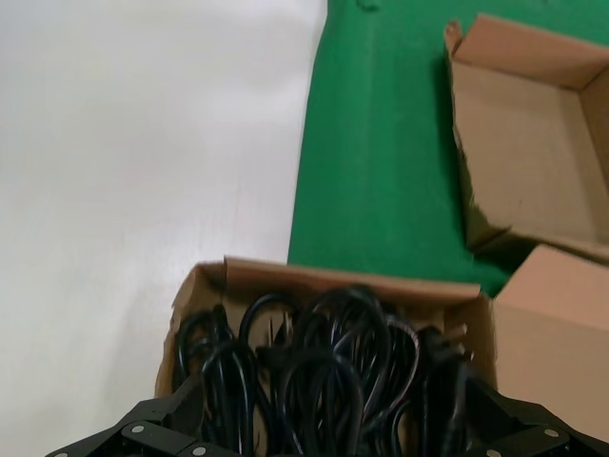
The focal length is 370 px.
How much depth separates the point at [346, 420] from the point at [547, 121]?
8.5 inches
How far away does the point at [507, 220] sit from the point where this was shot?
13.9 inches
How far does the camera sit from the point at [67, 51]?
13.4 inches
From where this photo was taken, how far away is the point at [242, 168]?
12.9 inches
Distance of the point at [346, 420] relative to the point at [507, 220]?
9.9 inches
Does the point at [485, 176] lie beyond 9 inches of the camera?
yep
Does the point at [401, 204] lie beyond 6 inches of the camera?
yep
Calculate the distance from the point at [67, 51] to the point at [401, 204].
13.3 inches
